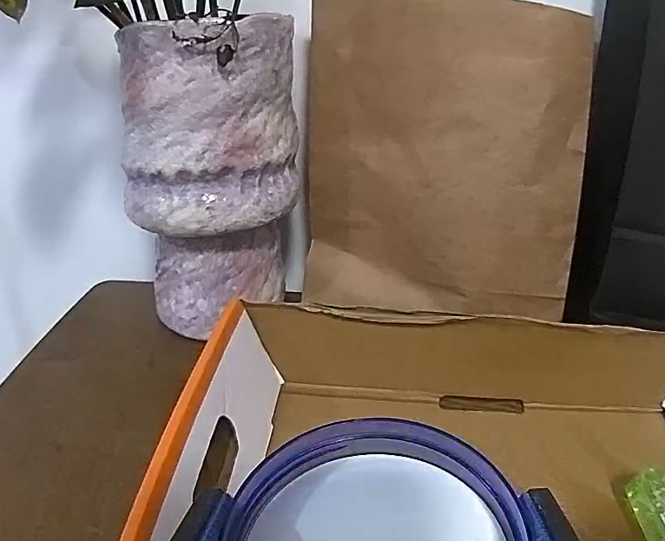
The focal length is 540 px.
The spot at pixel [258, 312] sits 0.323 m from the camera.
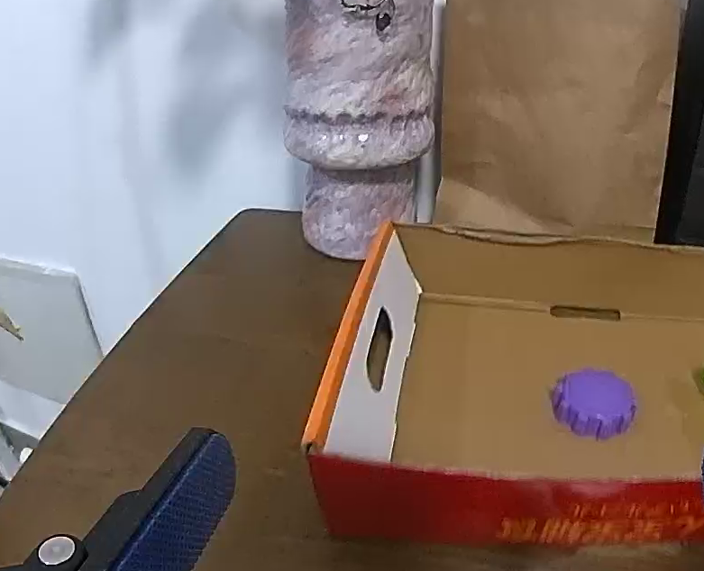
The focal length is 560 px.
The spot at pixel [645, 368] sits 0.356 m from the camera.
